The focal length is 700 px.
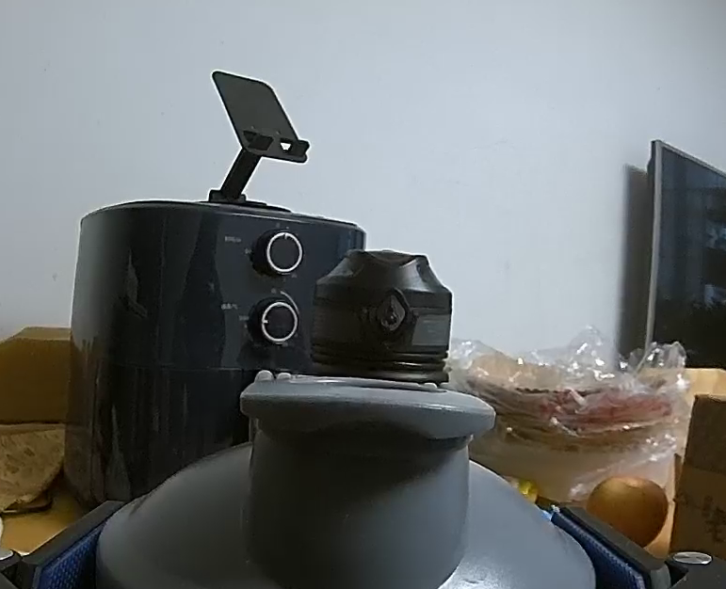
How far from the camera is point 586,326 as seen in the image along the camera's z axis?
154.5 cm

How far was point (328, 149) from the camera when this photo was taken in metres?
1.15

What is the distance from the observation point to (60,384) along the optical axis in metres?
0.84

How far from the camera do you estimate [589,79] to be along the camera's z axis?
5.016ft

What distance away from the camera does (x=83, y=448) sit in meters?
0.59

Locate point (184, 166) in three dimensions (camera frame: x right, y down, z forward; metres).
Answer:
(-0.265, -0.194, 1.012)

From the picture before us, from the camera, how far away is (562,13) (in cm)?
147.4

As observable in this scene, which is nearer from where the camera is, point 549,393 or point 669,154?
point 549,393

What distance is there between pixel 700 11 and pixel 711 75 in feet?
0.67

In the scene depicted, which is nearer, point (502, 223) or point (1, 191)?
point (1, 191)

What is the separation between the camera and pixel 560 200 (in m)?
1.48

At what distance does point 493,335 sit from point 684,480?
84.2 centimetres

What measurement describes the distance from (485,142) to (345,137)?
325 millimetres

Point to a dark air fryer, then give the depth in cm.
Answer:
(195, 342), 55.6 cm

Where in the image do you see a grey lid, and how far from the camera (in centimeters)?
(346, 549), 8.5 centimeters

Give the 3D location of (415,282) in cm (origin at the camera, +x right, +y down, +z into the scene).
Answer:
(2.6, -0.6, 34.1)

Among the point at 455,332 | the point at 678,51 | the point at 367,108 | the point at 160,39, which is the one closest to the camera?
the point at 160,39

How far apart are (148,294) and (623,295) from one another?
4.379 ft

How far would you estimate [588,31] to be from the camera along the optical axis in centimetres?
152.7
